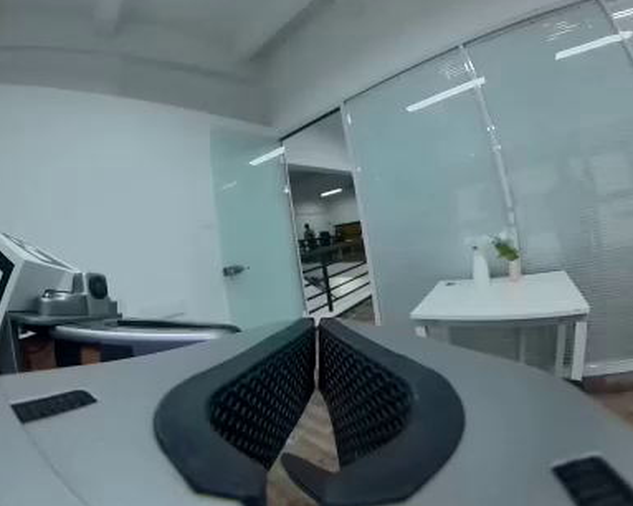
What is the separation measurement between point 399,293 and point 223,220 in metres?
1.536

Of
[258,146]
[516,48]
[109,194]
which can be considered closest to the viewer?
[516,48]

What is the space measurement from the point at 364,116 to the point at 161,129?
169.7 centimetres

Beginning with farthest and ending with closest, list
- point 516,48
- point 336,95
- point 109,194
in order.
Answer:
1. point 336,95
2. point 109,194
3. point 516,48

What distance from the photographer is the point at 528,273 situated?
4.221ft

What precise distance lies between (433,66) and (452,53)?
16.2 cm

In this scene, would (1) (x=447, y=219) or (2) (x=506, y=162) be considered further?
(1) (x=447, y=219)

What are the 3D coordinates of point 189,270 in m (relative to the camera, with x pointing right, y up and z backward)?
(-0.988, -0.165, -1.869)

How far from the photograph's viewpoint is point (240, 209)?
2.143 meters

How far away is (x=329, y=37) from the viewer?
1.786m

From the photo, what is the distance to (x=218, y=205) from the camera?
2.016m

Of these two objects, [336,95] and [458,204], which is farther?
[336,95]

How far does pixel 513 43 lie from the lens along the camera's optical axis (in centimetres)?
96.7

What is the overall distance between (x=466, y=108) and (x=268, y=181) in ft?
5.960

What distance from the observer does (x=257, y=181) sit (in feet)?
7.391

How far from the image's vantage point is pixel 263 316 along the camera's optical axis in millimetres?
2280

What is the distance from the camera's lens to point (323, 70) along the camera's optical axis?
6.284 ft

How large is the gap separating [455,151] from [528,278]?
0.908 metres

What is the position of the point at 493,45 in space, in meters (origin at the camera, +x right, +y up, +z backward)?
(1.184, 1.273, -1.048)

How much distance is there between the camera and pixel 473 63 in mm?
1174

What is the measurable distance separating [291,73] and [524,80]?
2135mm

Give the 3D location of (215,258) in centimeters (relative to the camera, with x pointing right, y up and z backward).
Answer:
(-82.5, -6.8, -200.2)

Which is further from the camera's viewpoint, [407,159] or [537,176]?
[407,159]
